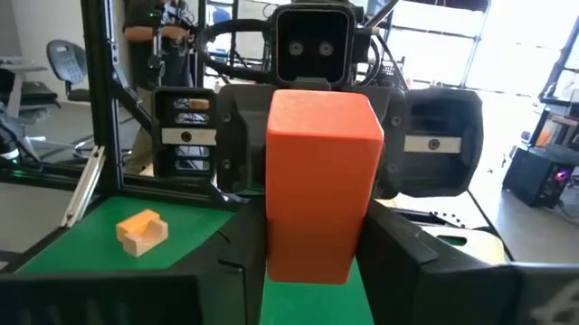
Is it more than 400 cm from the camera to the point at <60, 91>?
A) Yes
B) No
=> B)
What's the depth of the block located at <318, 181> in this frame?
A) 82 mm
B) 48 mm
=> A)
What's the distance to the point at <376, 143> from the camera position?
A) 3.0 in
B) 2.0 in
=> A)
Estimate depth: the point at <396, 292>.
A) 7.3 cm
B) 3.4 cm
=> A)
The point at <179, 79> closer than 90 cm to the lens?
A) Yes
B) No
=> B)
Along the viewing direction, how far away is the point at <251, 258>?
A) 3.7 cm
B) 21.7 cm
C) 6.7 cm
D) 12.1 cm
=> C)
